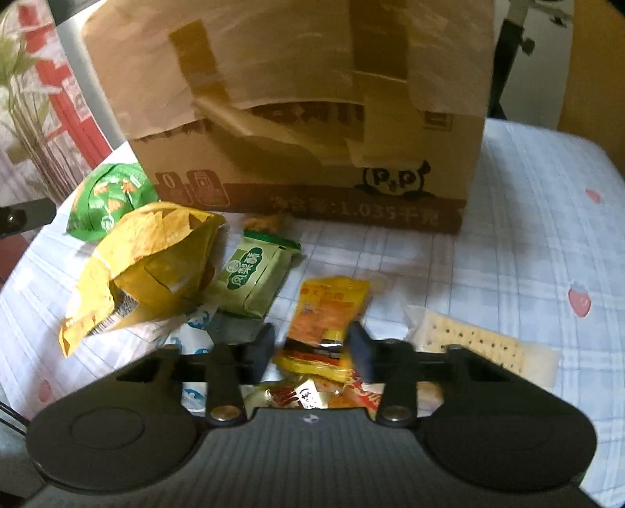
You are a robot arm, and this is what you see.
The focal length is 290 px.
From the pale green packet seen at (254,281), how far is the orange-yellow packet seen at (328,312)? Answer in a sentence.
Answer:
The estimated distance from the orange-yellow packet seen at (328,312) to the pale green packet seen at (254,281) is 65 mm.
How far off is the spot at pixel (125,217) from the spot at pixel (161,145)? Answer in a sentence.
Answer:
distance from the spot at pixel (161,145) to the spot at pixel (125,217) is roughly 85 mm
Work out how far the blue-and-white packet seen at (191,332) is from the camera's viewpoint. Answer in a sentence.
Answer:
The depth of the blue-and-white packet seen at (191,332) is 151 mm.
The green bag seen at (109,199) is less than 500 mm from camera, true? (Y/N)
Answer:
Y
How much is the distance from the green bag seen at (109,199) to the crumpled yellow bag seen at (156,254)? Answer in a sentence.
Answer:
The distance from the green bag seen at (109,199) to the crumpled yellow bag seen at (156,254) is 164 mm.
